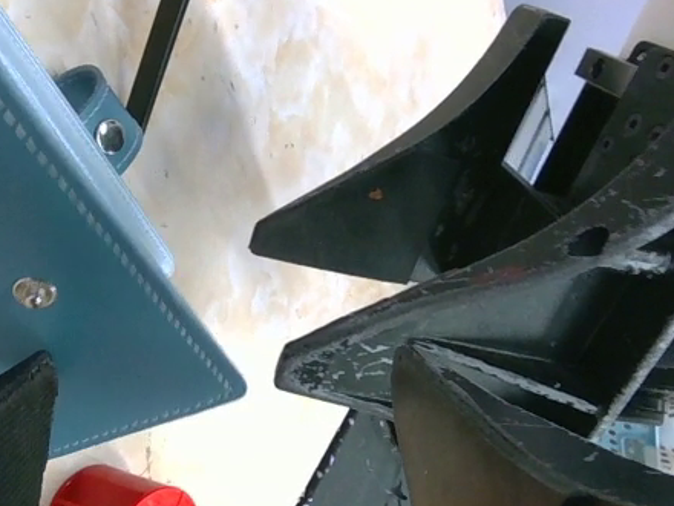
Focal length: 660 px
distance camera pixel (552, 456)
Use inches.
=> Depth: 3.6 in.
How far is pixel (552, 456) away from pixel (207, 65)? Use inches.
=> ~8.1 in
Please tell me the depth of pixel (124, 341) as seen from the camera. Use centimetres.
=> Pixel (124, 341) sits about 13.2 cm away.
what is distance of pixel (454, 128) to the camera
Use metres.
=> It's roughly 0.227 m from the lens.
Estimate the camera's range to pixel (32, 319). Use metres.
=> 0.125 m from the camera.
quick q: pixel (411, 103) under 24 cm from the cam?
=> no
